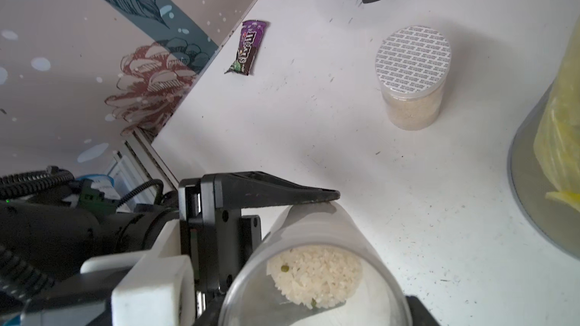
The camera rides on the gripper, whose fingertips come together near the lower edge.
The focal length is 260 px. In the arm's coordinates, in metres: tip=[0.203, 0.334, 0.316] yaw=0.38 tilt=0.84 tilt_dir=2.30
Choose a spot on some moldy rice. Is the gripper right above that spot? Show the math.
Moldy rice: pixel (315, 274)
Going straight down, the gripper lands at: (391, 267)
Offset right in the image ~ -0.023 m
Offset up in the image ~ 0.007 m (measured parallel to the ground, though from here the point appears below the landing spot)
Image right, in the arm's axes = (cos(yaw), sin(yaw)) = (cos(0.38), sin(0.38)) = (0.929, 0.371)
Image up, in the arm's axes = (-sin(yaw), cos(yaw)) = (-0.371, 0.929)
Move = offset right * image right + offset up * image up = -0.023 * (0.929, 0.371) + 0.007 * (-0.371, 0.929) = (-0.024, -0.002) m
Goal = tip + move = (0.203, 0.334) + (-0.024, -0.002) = (0.179, 0.332) m
Distance to move = sqrt((-0.024)**2 + (-0.002)**2) = 0.024 m
Lined up (within 0.02 m)? 0.024 >= 0.02, so no
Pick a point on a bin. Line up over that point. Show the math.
Bin: pixel (526, 183)
Going straight down, the gripper lands at: (391, 267)
Offset right in the image ~ 0.159 m
Offset up in the image ~ 0.091 m
Image right, in the arm's axes = (cos(yaw), sin(yaw)) = (cos(0.38), sin(0.38)) = (0.929, 0.371)
Image up, in the arm's axes = (-sin(yaw), cos(yaw)) = (-0.371, 0.929)
Move = offset right * image right + offset up * image up = 0.159 * (0.929, 0.371) + 0.091 * (-0.371, 0.929) = (0.114, 0.144) m
Goal = tip + move = (0.203, 0.334) + (0.114, 0.144) = (0.317, 0.478) m
Distance to move = sqrt(0.114**2 + 0.144**2) = 0.184 m
Lined up already (within 0.02 m)? 0.184 >= 0.02, so no
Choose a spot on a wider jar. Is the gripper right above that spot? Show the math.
Wider jar: pixel (413, 103)
Going straight down, the gripper lands at: (391, 267)
Offset right in the image ~ 0.049 m
Offset up in the image ~ 0.183 m
Image right, in the arm's axes = (cos(yaw), sin(yaw)) = (cos(0.38), sin(0.38)) = (0.929, 0.371)
Image up, in the arm's axes = (-sin(yaw), cos(yaw)) = (-0.371, 0.929)
Move = offset right * image right + offset up * image up = 0.049 * (0.929, 0.371) + 0.183 * (-0.371, 0.929) = (-0.022, 0.188) m
Goal = tip + move = (0.203, 0.334) + (-0.022, 0.188) = (0.181, 0.522) m
Distance to move = sqrt((-0.022)**2 + 0.188**2) = 0.189 m
Lined up (within 0.02 m)? 0.189 >= 0.02, so no
